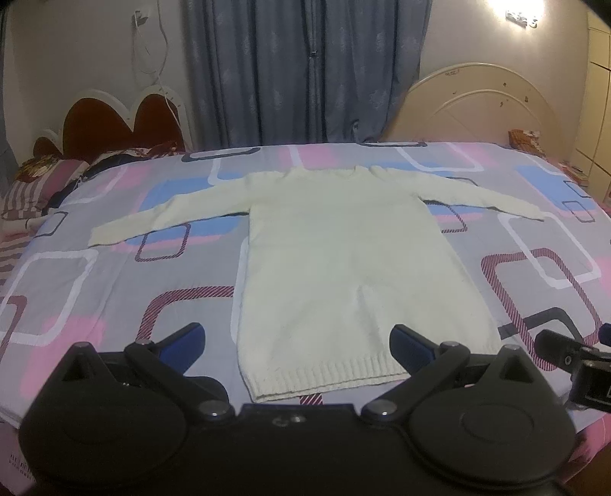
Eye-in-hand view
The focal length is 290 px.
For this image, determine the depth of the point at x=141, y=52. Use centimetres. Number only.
119.3
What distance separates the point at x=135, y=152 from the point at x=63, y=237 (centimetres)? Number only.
110.1
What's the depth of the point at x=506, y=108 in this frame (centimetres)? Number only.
144.5
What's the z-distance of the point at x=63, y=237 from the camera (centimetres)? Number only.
50.9
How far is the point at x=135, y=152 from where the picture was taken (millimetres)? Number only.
1374
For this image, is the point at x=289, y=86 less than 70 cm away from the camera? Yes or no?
no
